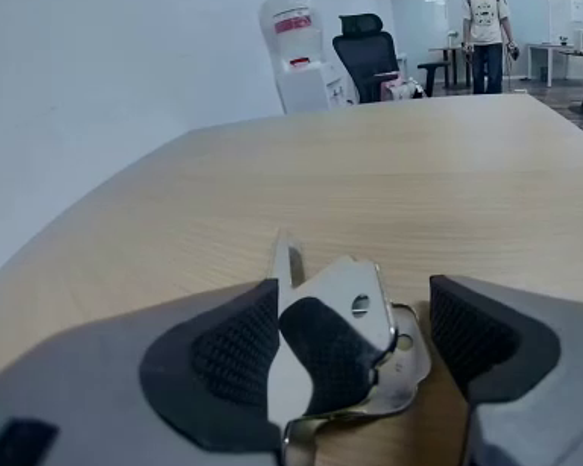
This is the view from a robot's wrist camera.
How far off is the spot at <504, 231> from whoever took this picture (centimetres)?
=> Approx. 11.5 centimetres
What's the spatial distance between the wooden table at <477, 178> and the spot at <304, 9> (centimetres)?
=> Approx. 125.4 centimetres
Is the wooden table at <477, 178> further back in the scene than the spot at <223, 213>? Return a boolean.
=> False
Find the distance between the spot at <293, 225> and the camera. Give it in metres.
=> Approx. 0.202 metres
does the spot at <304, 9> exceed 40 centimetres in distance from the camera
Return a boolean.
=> True
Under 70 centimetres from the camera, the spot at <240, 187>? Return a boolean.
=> True
